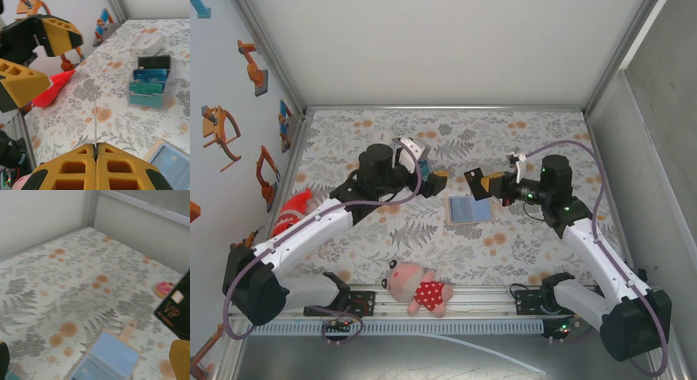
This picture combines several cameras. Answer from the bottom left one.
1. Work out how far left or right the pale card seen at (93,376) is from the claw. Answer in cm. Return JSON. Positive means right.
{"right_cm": 1.2}
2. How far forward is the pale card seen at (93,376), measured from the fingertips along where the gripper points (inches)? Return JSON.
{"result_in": 5.6}
